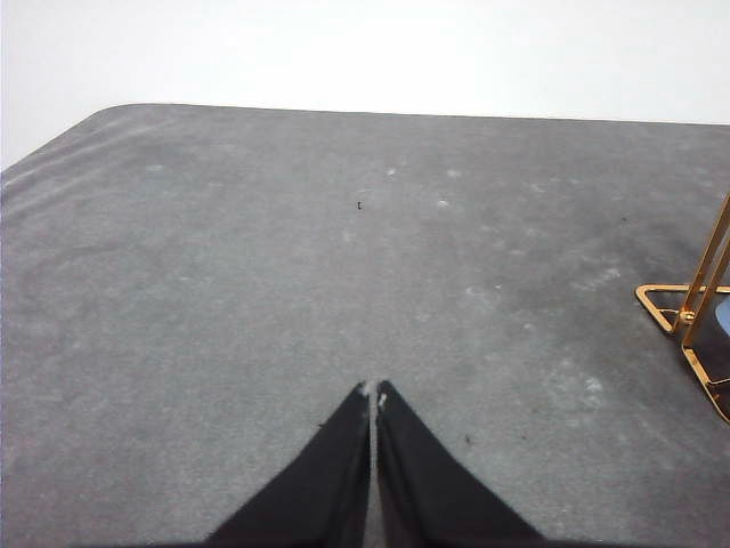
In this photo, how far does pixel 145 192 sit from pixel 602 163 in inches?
18.88

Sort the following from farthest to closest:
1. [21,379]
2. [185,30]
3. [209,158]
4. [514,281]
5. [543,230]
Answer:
1. [185,30]
2. [209,158]
3. [543,230]
4. [514,281]
5. [21,379]

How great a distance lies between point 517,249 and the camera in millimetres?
417

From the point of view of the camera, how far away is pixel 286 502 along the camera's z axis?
75 millimetres

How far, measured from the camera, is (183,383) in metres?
0.289

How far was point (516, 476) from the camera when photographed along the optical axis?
24.4cm

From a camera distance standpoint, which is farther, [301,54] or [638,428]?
[301,54]

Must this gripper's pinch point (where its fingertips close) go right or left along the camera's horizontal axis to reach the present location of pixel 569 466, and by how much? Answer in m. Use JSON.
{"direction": "right", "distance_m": 0.093}

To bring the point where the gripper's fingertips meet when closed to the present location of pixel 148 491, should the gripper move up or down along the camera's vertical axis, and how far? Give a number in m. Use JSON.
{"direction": "down", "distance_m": 0.068}

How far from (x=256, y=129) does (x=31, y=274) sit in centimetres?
34.0

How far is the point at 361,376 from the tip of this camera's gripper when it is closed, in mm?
176

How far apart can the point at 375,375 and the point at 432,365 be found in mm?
35

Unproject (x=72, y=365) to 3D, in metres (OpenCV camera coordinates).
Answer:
(-0.173, 0.052, 0.299)

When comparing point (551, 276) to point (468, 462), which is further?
point (551, 276)

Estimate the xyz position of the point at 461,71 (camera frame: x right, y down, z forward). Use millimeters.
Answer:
(115, -267, 682)

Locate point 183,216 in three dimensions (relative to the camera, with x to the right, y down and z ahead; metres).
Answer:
(-0.166, -0.051, 0.453)

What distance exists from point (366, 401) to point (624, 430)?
206mm

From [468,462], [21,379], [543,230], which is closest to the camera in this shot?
[468,462]

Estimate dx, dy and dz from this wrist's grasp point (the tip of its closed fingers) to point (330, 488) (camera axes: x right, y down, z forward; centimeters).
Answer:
(-0.8, 0.3, -4.5)

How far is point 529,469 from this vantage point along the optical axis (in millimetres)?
247

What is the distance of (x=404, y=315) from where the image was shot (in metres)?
0.343

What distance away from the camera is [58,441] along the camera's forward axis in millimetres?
255

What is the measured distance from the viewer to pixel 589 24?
0.646 m

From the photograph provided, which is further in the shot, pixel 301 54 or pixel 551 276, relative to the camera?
pixel 301 54

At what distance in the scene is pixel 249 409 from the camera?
274 millimetres

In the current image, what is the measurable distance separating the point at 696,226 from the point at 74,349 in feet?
1.611

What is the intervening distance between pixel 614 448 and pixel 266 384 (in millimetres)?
184
